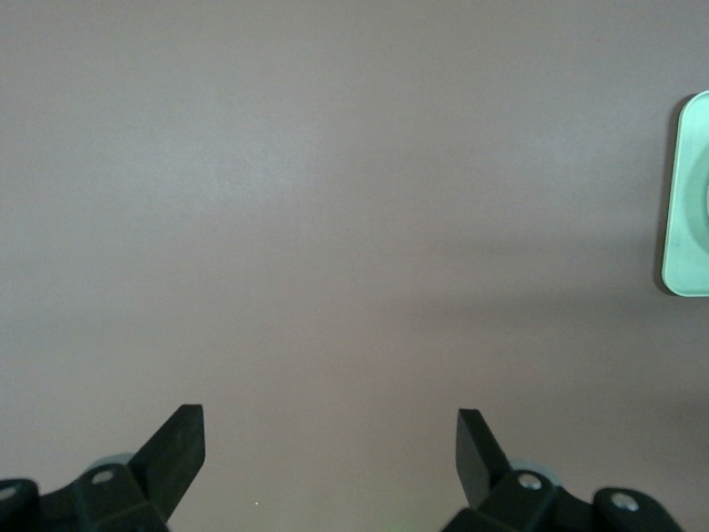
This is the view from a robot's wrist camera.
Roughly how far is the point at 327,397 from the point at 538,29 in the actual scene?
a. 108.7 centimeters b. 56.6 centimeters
b
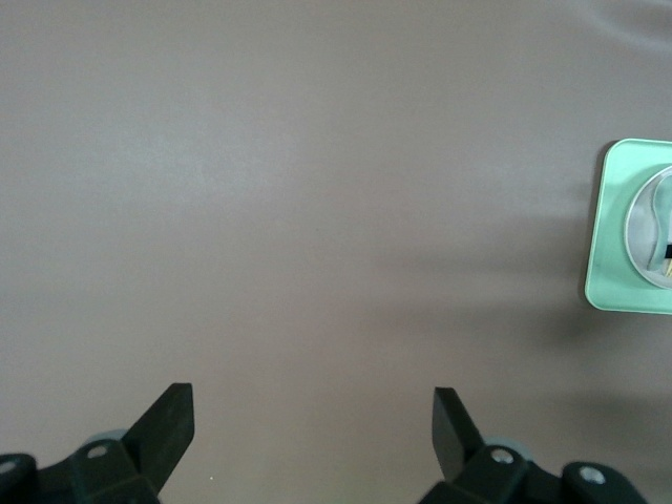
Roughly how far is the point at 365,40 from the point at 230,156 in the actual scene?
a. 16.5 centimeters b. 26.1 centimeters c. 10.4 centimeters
b
